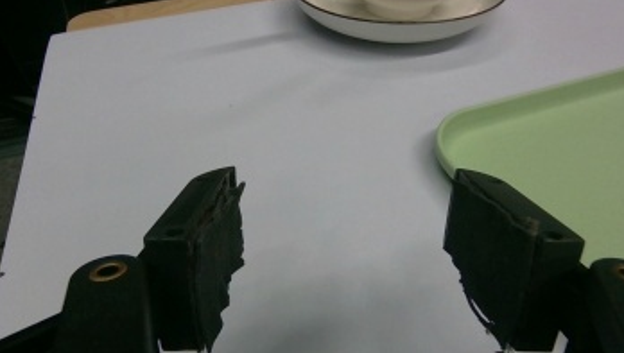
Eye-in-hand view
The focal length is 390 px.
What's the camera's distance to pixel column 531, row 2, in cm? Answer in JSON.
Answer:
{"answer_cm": 36.3}
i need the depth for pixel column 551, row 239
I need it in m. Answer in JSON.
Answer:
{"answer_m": 0.070}
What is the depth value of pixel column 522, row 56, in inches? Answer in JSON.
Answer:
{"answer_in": 11.7}
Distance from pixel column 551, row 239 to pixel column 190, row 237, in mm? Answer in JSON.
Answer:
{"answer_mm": 65}
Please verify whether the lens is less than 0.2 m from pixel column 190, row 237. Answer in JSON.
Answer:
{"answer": true}
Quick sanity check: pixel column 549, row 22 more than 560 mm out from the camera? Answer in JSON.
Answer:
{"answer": false}
